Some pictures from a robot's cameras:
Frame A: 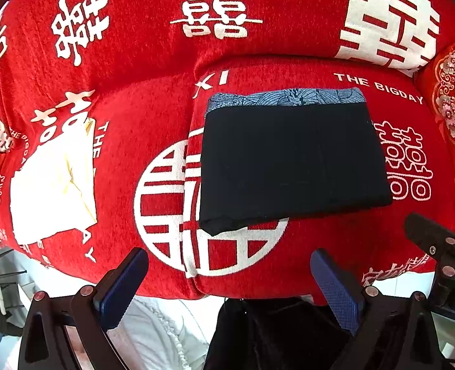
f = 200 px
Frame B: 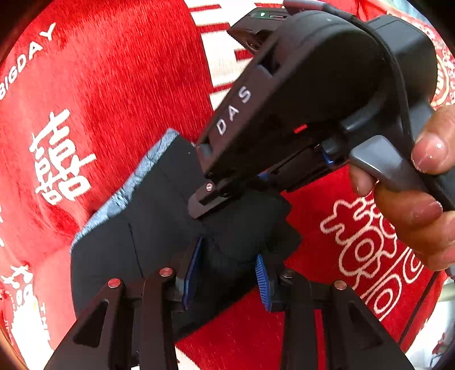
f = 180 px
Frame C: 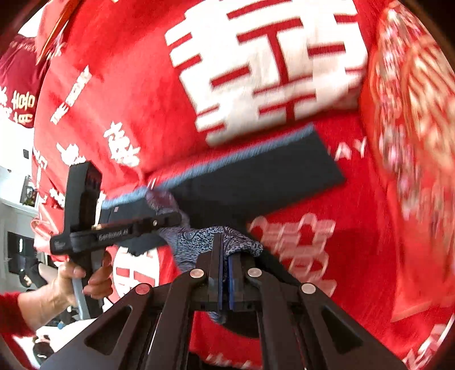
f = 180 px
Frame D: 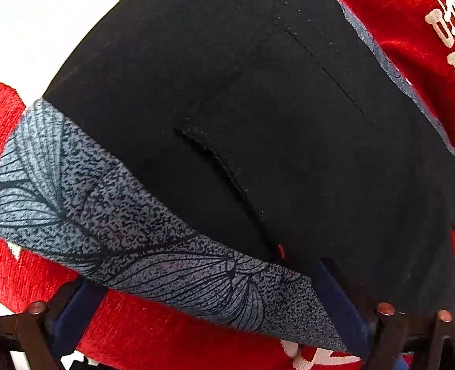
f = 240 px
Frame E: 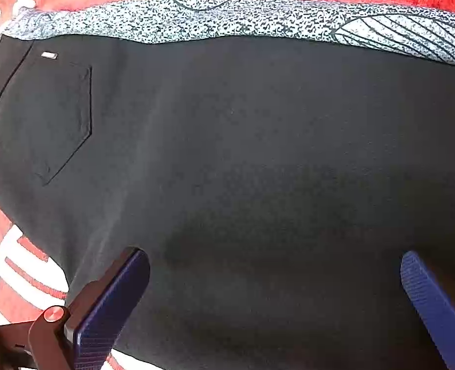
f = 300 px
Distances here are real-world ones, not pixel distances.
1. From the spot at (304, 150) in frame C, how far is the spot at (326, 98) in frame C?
Around 11.8 cm
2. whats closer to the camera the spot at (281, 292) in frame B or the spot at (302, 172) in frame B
The spot at (281, 292) in frame B
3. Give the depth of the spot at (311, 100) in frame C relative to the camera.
Around 27.3 cm
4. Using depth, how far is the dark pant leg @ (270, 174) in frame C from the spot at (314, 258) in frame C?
Around 16.8 cm
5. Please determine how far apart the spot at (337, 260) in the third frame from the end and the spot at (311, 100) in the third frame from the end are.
Around 28.0 cm
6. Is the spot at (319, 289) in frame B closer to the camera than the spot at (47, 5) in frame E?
Yep
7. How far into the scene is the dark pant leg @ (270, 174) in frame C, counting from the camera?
Around 31.5 cm
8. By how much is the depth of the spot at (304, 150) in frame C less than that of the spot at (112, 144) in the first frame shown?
11.9 cm
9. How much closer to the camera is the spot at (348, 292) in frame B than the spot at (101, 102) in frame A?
41.9 cm
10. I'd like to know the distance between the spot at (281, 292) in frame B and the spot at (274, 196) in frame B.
Around 5.6 cm
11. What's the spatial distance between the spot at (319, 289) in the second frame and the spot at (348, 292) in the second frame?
Around 1.5 cm
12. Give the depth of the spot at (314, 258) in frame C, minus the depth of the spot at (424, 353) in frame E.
13.3 cm
